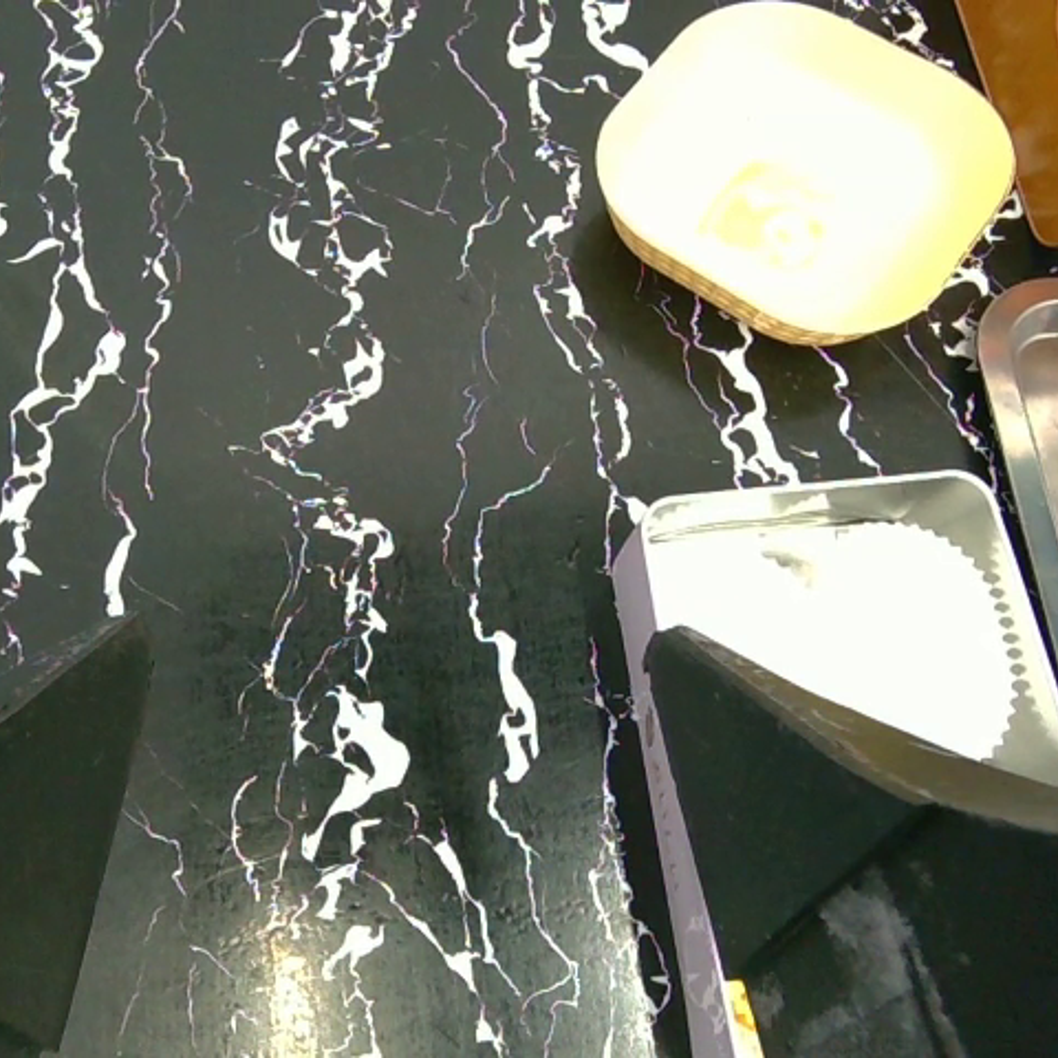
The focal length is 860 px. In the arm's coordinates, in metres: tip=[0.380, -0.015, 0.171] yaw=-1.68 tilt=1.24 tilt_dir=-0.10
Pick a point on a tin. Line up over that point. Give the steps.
Tin: at (655, 574)
Spot straight below the gripper: (421, 761)
Error right in the image ≈ 0.072 m
Error up in the image ≈ 0.050 m
Image right, in the arm's axes = (cos(yaw), sin(yaw)) = (cos(-1.68), sin(-1.68)) = (-0.109, -0.994)
Image up, in the arm's axes = (-sin(yaw), cos(yaw)) = (0.994, -0.109)
Move = error right × image right + error up × image up = 0.072 × (-0.109, -0.994) + 0.050 × (0.994, -0.109) = (0.042, -0.077) m
Goal = tip + move = (0.380, -0.015) + (0.042, -0.077) = (0.422, -0.092) m
Distance to move = √(0.042² + (-0.077)²) = 0.088 m
Lined up before the move (within 0.02 m)? 0.088 ≥ 0.02, so no
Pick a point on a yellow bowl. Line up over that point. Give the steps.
Yellow bowl: at (810, 164)
Spot straight below the gripper: (421, 761)
Error right in the image ≈ 0.168 m
Error up in the image ≈ 0.251 m
Image right, in the arm's axes = (cos(yaw), sin(yaw)) = (cos(-1.68), sin(-1.68)) = (-0.109, -0.994)
Image up, in the arm's axes = (-sin(yaw), cos(yaw)) = (0.994, -0.109)
Move = error right × image right + error up × image up = 0.168 × (-0.109, -0.994) + 0.251 × (0.994, -0.109) = (0.231, -0.194) m
Goal = tip + move = (0.380, -0.015) + (0.231, -0.194) = (0.611, -0.209) m
Distance to move = √(0.231² + (-0.194)²) = 0.302 m
Lined up before the move (within 0.02 m)? 0.302 ≥ 0.02, so no
